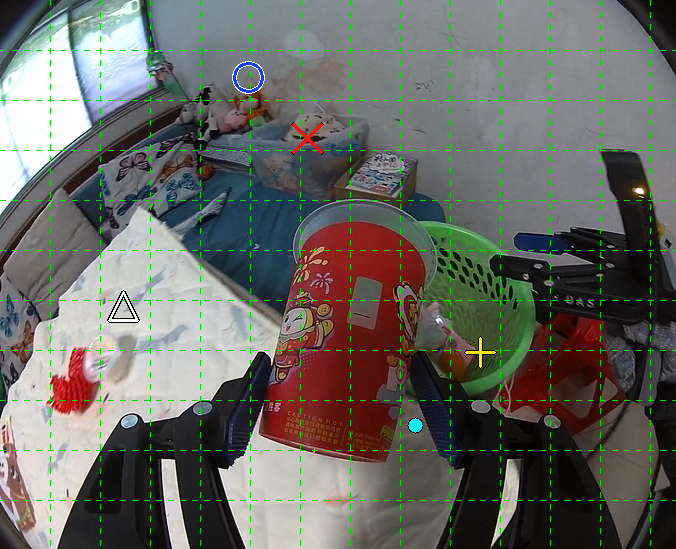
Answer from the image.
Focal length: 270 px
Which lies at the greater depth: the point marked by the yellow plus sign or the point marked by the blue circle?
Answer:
point marked by the blue circle
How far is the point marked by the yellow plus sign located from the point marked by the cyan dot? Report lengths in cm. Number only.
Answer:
26.6
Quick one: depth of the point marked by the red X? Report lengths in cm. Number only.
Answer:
81.9
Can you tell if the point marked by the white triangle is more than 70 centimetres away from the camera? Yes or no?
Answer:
no
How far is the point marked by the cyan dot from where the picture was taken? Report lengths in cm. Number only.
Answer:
18.3
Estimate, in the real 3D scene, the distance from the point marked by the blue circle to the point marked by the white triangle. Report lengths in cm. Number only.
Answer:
128.9
